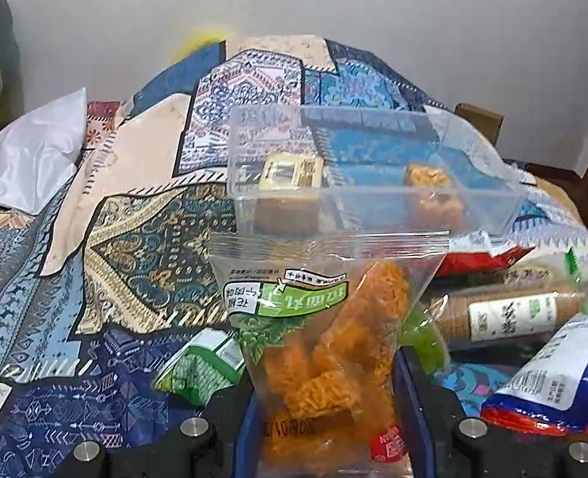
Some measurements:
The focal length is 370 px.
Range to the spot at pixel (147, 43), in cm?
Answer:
125.2 centimetres
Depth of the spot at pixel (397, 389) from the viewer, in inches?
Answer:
3.8 inches
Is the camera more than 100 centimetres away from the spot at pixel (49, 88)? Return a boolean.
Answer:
true
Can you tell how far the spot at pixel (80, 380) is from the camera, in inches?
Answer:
8.3 inches
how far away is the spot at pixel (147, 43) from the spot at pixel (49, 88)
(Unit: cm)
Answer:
49.9 centimetres
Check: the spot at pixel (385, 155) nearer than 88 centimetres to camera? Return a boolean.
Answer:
true
